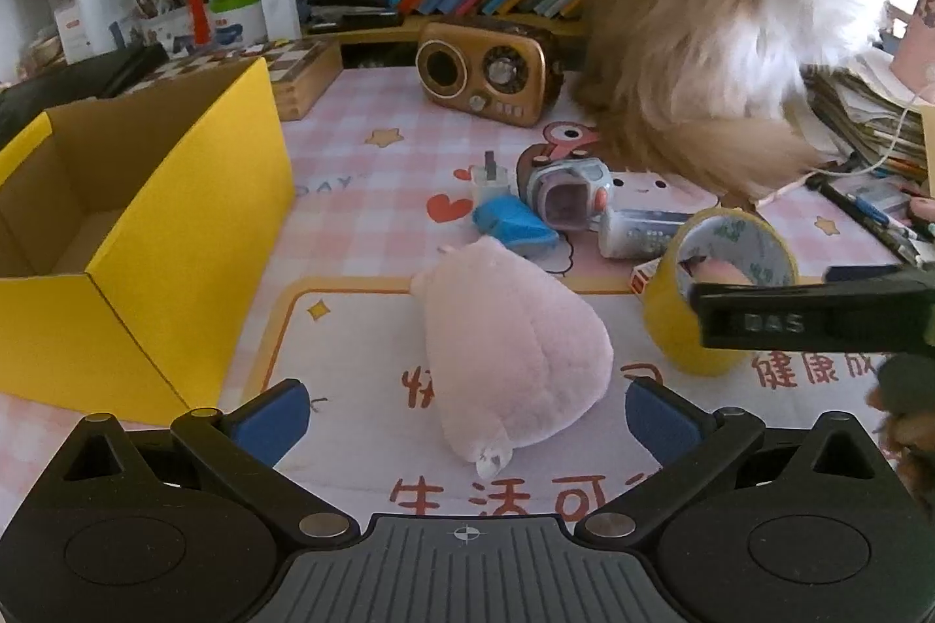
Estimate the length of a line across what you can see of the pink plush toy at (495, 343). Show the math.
Physical span ~ 6.9 cm
Opposite edges: (432, 386), (573, 291)
Span in pixels = sqrt((573 - 432)**2 + (386 - 291)**2) = 170 px
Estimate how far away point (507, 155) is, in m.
0.401
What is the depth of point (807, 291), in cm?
14.2
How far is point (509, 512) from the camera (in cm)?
19.5
